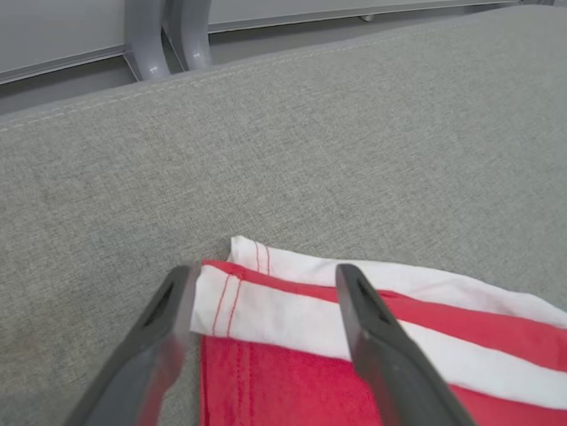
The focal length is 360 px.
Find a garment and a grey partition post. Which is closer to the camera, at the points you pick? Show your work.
Garment: pixel (286, 399), depth ≈ 16.5 cm
Grey partition post: pixel (152, 2), depth ≈ 40.0 cm
Depths: 16.5 < 40.0
Closer: garment
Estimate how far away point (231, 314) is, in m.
0.165
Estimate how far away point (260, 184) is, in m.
0.200
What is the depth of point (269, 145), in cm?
20.8
